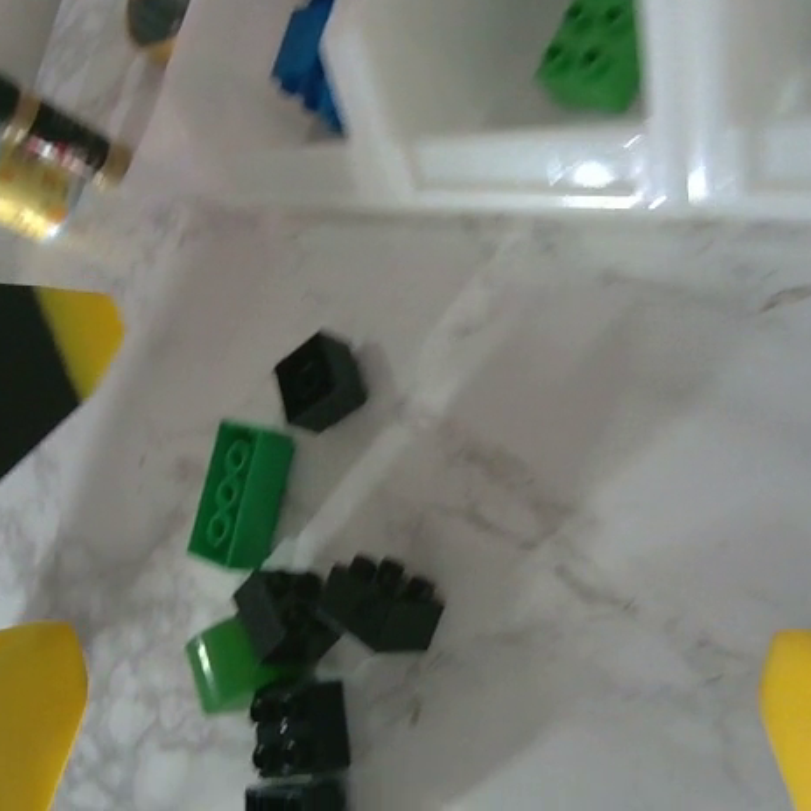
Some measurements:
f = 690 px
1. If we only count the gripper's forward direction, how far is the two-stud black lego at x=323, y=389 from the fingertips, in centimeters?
The two-stud black lego at x=323, y=389 is 19.4 centimeters ahead.
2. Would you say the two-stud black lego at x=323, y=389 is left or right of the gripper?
Going by the photo, left.
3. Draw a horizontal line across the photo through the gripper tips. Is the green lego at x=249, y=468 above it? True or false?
True.
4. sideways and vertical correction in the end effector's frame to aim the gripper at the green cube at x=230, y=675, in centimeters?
In the end effector's frame, pointing the fingers straight at the green cube at x=230, y=675 calls for a shift of 7.7 centimeters to the left and 14.3 centimeters down.
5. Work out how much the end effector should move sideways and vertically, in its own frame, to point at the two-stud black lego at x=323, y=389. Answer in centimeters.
Shift 4.3 centimeters to the left and 4.6 centimeters down.
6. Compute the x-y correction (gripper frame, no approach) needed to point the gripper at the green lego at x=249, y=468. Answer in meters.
The in-plane displacement from the gripper axis to the green lego at x=249, y=468 amounts to 0.078 meters to the left and 0.086 meters down.
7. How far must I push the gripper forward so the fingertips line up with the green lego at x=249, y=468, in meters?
0.195 meters more.
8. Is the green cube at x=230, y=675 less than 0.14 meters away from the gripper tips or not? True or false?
false
